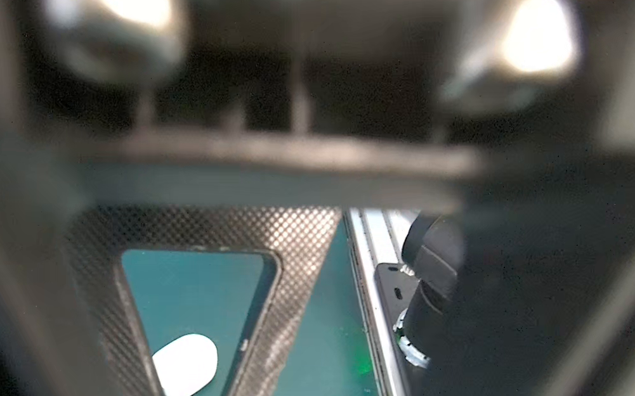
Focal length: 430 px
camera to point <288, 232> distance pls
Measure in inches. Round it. That's 4 in.
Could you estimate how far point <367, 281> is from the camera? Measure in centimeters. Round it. Depth: 45 cm.
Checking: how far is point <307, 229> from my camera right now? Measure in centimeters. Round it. 9 cm from the camera.
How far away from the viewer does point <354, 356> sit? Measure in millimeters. Point <354, 356> sits about 379 mm away.
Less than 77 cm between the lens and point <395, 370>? yes
